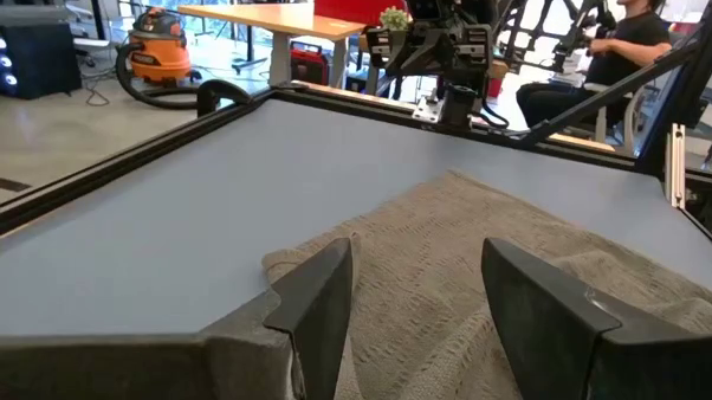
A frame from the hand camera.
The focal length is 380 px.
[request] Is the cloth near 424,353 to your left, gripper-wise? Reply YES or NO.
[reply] NO
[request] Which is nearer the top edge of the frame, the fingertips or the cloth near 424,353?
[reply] the fingertips
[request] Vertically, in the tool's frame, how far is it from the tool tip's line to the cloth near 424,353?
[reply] 15.3 cm down
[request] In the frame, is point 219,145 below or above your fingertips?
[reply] above
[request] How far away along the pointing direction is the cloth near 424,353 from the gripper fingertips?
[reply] approximately 12.7 cm
